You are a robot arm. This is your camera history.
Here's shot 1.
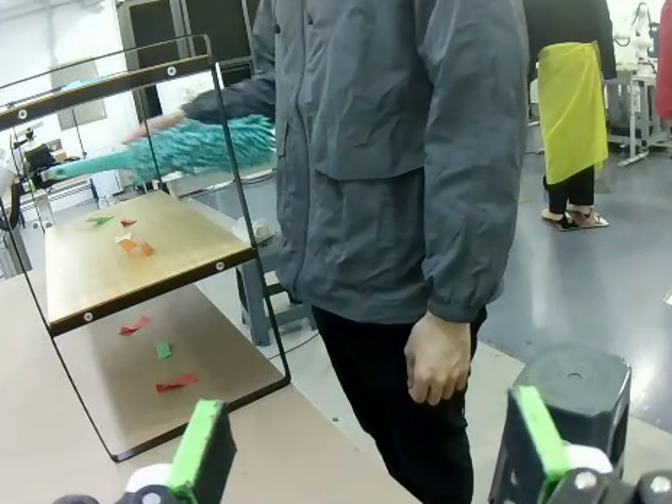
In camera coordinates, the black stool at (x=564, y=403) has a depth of 1.041 metres.
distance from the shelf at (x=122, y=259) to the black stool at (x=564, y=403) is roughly 0.952 metres
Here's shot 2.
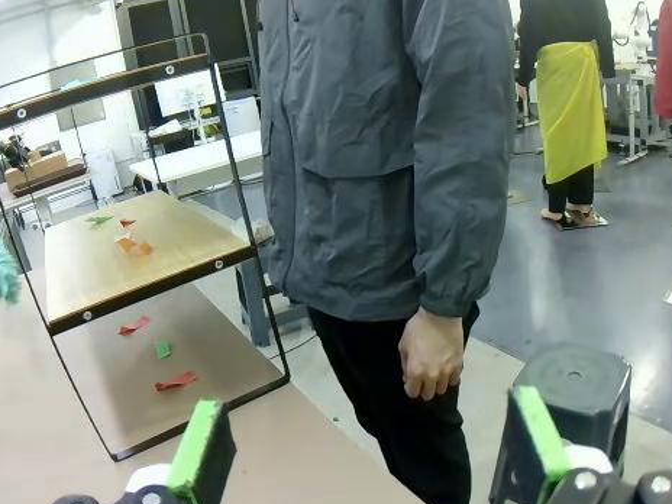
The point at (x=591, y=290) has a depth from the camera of 2.203 metres.
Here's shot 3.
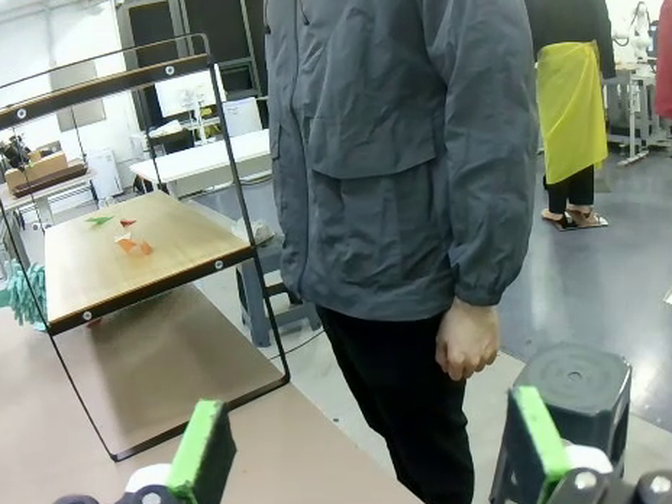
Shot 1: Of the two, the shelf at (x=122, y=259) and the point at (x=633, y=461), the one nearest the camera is the shelf at (x=122, y=259).
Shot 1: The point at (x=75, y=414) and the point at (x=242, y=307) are 2.032 metres apart.
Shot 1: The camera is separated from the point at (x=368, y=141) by 0.609 metres.
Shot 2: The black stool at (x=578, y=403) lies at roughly 1.030 metres from the camera.
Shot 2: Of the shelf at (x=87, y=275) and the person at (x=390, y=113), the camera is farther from the person.
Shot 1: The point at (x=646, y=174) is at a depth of 3.580 metres.
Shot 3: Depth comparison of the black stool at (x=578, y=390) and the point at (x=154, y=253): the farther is the black stool at (x=578, y=390).
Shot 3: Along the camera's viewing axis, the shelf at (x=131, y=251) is 0.539 metres out.
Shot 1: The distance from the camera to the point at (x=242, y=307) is 2.569 metres.
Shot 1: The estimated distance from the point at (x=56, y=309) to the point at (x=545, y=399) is 1.004 metres.
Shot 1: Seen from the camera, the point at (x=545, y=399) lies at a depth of 1.069 metres.
